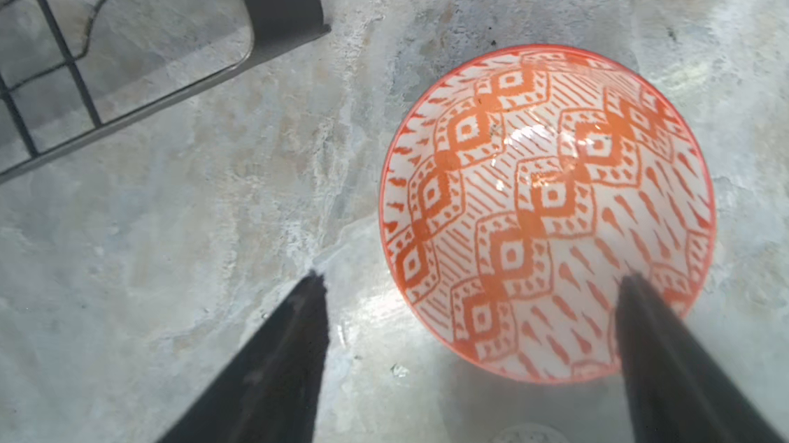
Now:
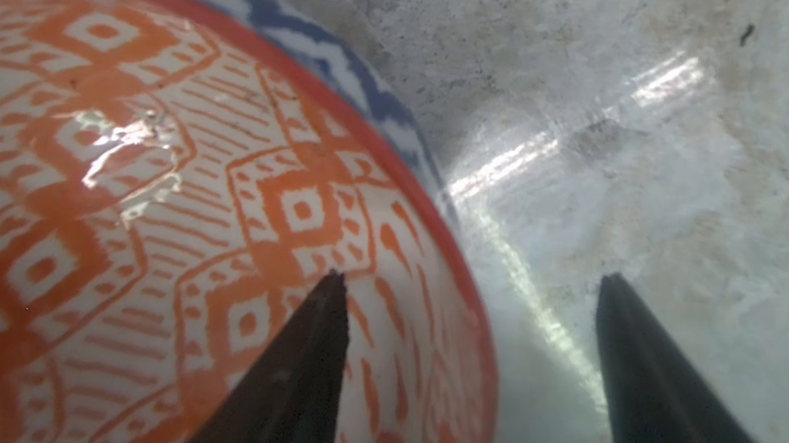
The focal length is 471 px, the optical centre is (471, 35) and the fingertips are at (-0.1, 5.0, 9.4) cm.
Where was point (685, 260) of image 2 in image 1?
[755, 272]
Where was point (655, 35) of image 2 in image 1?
[755, 136]
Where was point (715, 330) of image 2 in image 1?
[767, 324]
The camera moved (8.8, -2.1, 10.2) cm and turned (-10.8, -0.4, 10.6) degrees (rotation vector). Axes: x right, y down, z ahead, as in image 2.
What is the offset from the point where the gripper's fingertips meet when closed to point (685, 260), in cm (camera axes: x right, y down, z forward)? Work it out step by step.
Same point in image 1: (755, 272)
Lens distortion: small
Without the rotation = (755, 272) rotated by (10.8, 0.4, -10.6) degrees = (770, 119)
Parallax in y = 119 − 260 = -141 px
Pixels from centre = 119 − 35 = 84 px
Depth = (focal length × move down − pixels from centre × move ahead) ÷ parallax = (471 × (-2.1) − 84 × 10.2) ÷ (-141) = (-989.1 − 856.8) ÷ (-141) = -1845.9 ÷ (-141) = 13.1 cm
Right of the camera ≈ 6.0 cm
Down from the camera ≈ 5.9 cm
Offset = (right, down, depth) − fingertips = (6.0, 5.9, 13.1) − (-0.1, 5.0, 9.4) = (6.1, 0.9, 3.7) cm
Between the fingers? no
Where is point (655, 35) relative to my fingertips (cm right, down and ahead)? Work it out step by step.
Same point in image 1: (755, 136)
Lens distortion: small
Without the rotation = (755, 136) rotated by (10.8, 0.4, -10.6) degrees = (762, -7)
Parallax in x = 762 − 655 = 107 px
Pixels from centre = 762 − 471 = 291 px
Depth = (focal length × move right − pixels from centre × move ahead) ÷ parallax = (471 × 8.8 − 291 × 10.2) ÷ 107 = (4144.8 − 2968.2) ÷ 107 = 1176.6 ÷ 107 = 11.0 cm
Right of the camera = (x − centre x) × depth ÷ focal length = (655 − 471) × 11.0 ÷ 471 = 4.3 cm
Down from the camera = (y − centre y) × depth ÷ focal length = (35 − 35) × 11.0 ÷ 471 = 0.0 cm
Offset = (right, down, depth) − fingertips = (4.3, 0.0, 11.0) − (-0.1, 5.0, 9.4) = (4.4, -5.0, 1.6) cm
Between the fingers? no
